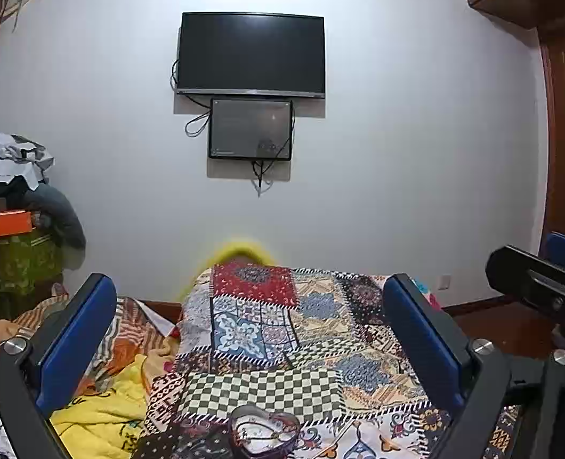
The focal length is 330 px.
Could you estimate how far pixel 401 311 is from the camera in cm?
10.1

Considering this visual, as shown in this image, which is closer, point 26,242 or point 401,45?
point 26,242

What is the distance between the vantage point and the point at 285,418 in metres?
0.429

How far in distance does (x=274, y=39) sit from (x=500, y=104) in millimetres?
1516

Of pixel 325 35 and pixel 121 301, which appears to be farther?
pixel 325 35

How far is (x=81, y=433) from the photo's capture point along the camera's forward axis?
373mm

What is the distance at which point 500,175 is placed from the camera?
1.781 meters

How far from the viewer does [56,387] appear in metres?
0.067

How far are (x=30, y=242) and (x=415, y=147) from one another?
2.035 meters

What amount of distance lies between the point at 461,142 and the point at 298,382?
174.7cm

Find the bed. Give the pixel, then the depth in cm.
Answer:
[301, 347], 74.7 cm

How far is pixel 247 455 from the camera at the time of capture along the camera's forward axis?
0.346m

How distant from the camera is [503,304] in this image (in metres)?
2.002

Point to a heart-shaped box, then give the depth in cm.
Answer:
[264, 433], 39.6 cm

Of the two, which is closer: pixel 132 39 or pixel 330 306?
pixel 330 306

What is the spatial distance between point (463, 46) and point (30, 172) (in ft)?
8.267

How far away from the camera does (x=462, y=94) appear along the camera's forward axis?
1.637 m

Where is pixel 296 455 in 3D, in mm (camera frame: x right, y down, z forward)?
(28, 316, 378)

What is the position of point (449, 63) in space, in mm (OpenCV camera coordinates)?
(1026, -936, 1589)
